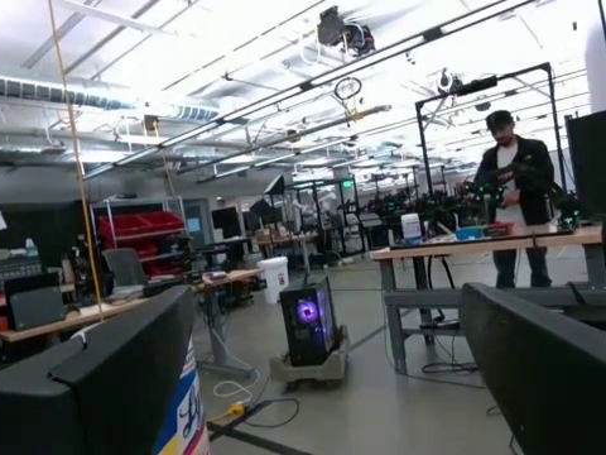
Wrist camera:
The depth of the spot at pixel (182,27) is 3.55m.
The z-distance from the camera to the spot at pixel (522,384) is 0.08m.
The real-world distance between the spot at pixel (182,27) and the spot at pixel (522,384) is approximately 4.05m.
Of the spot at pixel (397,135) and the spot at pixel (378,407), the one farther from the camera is the spot at pixel (397,135).
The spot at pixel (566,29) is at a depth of 4.00m.
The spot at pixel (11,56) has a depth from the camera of 3.38m.
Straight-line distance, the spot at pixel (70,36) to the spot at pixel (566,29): 4.52m.
